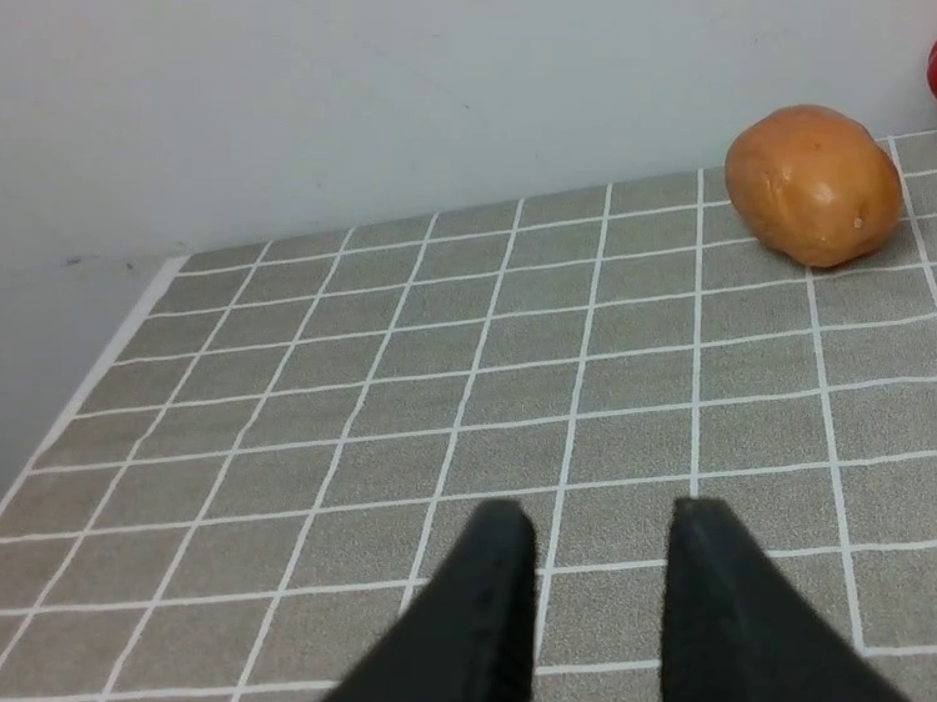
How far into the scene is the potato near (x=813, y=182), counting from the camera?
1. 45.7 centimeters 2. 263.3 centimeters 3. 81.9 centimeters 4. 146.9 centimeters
1
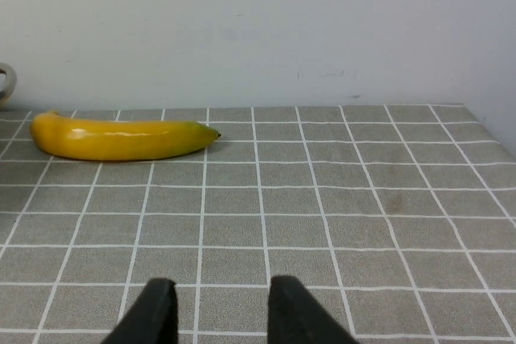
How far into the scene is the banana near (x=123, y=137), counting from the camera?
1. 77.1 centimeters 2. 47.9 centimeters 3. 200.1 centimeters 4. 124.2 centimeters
2
